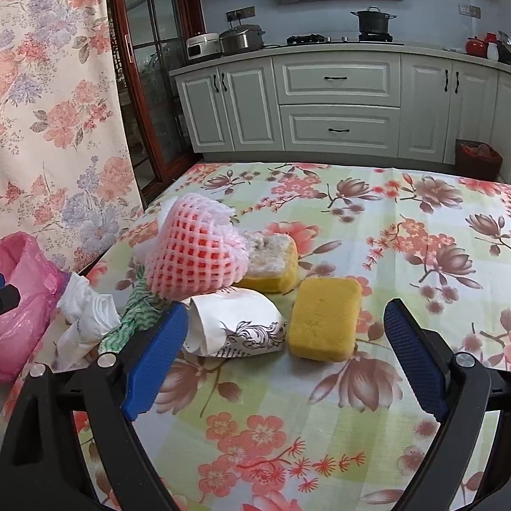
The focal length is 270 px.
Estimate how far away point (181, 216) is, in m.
0.200
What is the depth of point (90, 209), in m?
0.561
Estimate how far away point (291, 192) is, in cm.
38.2
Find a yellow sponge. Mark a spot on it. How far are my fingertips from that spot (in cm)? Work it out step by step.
Where the fingertips would meet: at (288, 308), depth ≈ 12.9 cm
Yellow sponge: at (327, 304), depth ≈ 19.7 cm
Forward = object depth − fingertip depth = 19.7 − 12.9 = 6.8 cm
Right of the fingertips ≈ 3.0 cm
Down from the fingertips ≈ 1.7 cm
Straight-line distance = √(forward² + right² + down²) = √(6.8² + 3.0² + 1.7²) = 7.6 cm
